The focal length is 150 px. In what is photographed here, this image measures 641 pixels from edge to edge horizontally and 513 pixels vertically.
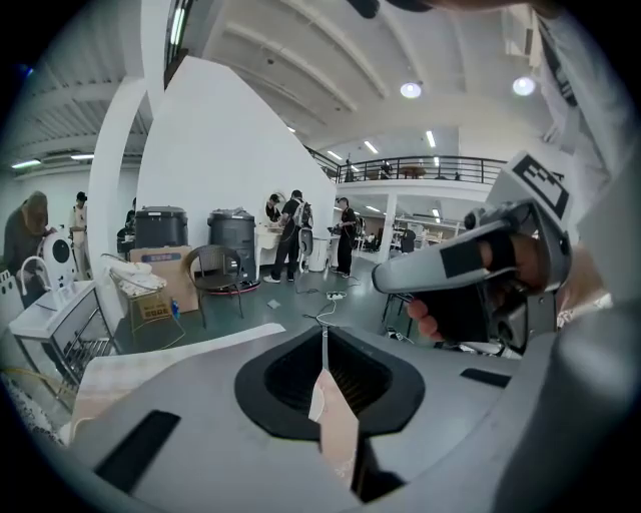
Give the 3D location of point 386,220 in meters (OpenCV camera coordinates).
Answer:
(1.979, -1.069, 4.514)

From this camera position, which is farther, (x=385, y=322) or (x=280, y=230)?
(x=280, y=230)

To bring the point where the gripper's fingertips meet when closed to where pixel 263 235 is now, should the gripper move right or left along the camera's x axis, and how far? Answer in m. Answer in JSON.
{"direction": "left", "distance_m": 0.907}

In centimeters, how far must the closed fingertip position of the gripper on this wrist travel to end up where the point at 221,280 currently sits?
148.8

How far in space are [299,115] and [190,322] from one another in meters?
7.709

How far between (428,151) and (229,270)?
8701 mm

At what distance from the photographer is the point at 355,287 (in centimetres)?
253.8

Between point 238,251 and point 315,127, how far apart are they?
24.013 ft

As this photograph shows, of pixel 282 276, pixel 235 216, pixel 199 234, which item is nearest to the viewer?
pixel 235 216

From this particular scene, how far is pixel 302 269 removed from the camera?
2928 millimetres

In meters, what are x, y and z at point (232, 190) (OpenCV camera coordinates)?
(-1.369, -0.971, 1.998)

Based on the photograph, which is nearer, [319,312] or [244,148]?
[319,312]

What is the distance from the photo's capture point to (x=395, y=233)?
474.6 cm

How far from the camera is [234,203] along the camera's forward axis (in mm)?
2078

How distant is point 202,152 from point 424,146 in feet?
26.208

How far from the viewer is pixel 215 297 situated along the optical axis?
1529mm

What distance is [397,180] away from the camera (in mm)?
4091

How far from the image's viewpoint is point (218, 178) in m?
1.794

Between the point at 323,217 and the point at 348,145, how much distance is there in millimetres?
5466

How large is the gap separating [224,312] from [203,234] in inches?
48.61

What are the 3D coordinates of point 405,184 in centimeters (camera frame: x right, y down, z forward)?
(243.8, -208.9, 396.4)

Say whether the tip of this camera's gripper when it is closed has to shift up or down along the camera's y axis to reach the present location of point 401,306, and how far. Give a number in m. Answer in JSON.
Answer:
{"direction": "down", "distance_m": 0.627}

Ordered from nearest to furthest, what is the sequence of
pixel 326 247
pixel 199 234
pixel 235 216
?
pixel 235 216 < pixel 199 234 < pixel 326 247

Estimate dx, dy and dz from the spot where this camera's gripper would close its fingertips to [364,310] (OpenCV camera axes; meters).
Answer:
(0.505, 0.644, 1.698)

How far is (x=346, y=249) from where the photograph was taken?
121.56 inches

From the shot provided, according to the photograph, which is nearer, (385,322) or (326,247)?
(385,322)

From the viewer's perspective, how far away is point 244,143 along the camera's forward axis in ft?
6.199
